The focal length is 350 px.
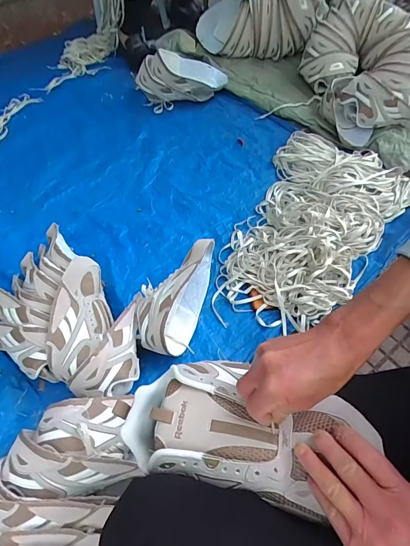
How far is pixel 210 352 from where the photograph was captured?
2.474 ft

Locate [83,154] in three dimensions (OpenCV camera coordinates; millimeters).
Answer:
(-388, -382, 1122)

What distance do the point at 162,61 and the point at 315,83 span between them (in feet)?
1.687

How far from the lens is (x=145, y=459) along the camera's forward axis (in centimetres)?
36.5

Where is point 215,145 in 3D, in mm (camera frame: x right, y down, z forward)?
(35, -411, 1126)

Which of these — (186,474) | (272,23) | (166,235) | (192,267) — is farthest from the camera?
(272,23)

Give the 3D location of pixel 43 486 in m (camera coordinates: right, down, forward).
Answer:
(-0.240, 0.317, 0.520)

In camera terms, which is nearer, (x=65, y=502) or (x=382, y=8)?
(x=65, y=502)

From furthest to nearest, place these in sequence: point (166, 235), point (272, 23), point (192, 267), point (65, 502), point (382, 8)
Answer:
1. point (272, 23)
2. point (382, 8)
3. point (166, 235)
4. point (192, 267)
5. point (65, 502)

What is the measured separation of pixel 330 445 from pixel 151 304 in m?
0.458

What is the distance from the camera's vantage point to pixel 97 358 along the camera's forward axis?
599 millimetres

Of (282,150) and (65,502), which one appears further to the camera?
(282,150)

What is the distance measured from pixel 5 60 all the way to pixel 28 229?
0.975m

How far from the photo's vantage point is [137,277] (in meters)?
0.877

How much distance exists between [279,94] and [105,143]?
606mm

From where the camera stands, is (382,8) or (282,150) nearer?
(282,150)

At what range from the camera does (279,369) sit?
0.942 ft

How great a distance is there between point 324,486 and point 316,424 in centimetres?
5.5

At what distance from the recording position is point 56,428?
54.4 centimetres

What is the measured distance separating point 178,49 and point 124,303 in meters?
1.113

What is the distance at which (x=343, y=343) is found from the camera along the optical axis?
29.4 cm

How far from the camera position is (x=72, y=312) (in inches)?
25.46

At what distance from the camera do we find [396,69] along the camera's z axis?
3.178 feet
